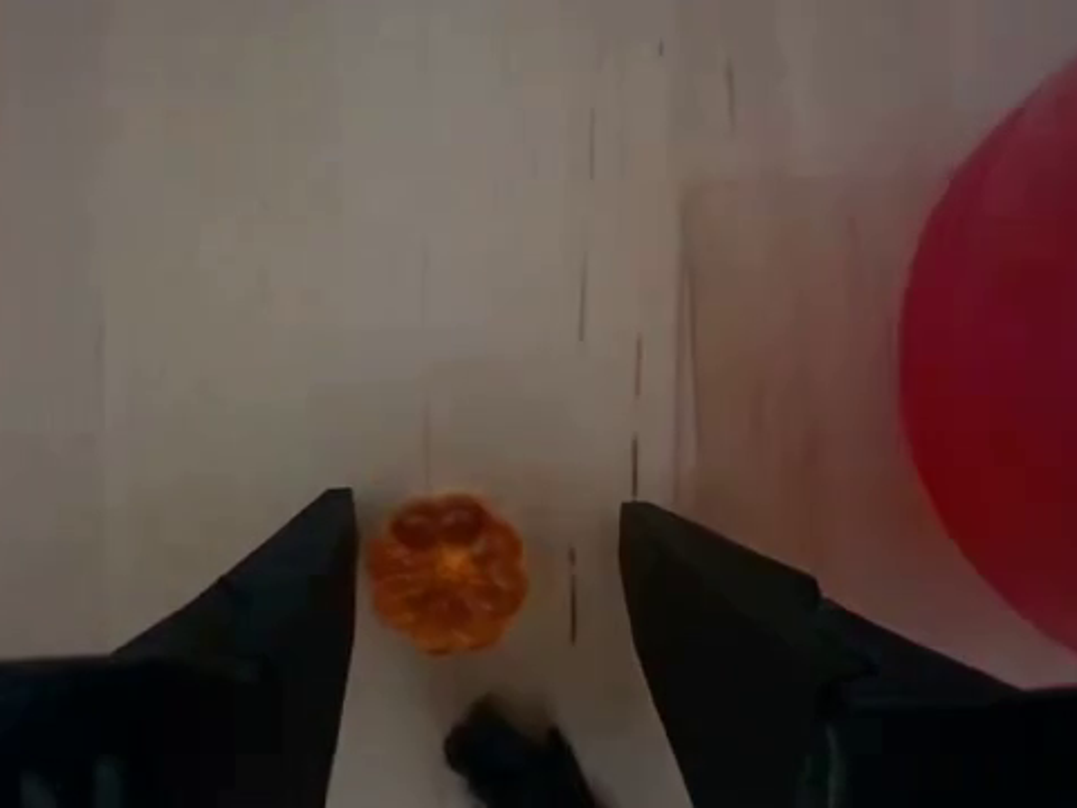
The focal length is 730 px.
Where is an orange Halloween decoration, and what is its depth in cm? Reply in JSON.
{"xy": [443, 557], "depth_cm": 10.7}
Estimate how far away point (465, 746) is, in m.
0.109
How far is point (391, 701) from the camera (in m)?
0.109
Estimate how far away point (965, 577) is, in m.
0.113
